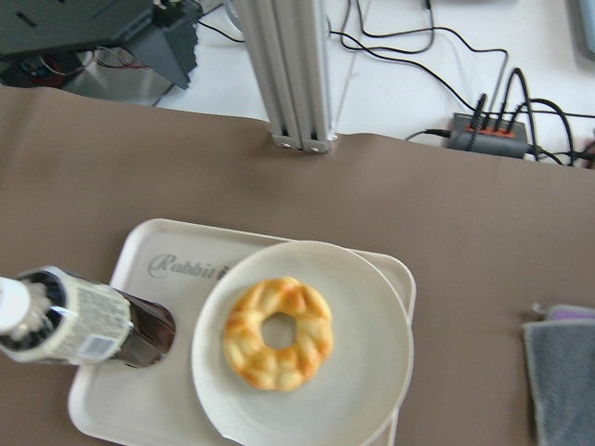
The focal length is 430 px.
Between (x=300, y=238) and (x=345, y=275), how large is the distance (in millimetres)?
65

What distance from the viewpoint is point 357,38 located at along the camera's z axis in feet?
2.182

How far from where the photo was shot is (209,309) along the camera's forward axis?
425 millimetres

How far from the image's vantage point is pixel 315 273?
16.68 inches

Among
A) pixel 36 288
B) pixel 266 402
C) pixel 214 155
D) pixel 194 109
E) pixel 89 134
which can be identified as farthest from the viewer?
pixel 194 109

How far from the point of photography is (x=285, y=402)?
15.59 inches

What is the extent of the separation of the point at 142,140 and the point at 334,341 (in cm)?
33.1

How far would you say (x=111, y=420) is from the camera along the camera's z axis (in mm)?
417

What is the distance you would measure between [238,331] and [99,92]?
0.498 metres

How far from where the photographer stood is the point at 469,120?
0.552m

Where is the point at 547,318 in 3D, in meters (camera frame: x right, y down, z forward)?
(0.228, 0.089, 0.394)

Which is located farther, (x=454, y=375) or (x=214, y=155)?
(x=214, y=155)

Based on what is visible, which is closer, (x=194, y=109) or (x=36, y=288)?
(x=36, y=288)

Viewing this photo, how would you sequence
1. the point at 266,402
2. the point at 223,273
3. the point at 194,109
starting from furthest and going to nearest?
the point at 194,109, the point at 223,273, the point at 266,402

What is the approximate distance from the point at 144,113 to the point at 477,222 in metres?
0.411

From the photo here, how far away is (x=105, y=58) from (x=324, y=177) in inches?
17.99

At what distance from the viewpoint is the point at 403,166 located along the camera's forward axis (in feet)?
1.526

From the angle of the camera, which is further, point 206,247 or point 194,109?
point 194,109

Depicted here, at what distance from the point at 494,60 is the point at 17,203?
0.657 metres

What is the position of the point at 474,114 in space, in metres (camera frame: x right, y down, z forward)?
(0.222, -0.135, 0.543)

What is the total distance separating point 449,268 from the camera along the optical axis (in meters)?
0.421

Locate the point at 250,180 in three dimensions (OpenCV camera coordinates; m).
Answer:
(-0.054, -0.046, 0.486)

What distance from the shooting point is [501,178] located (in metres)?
0.446
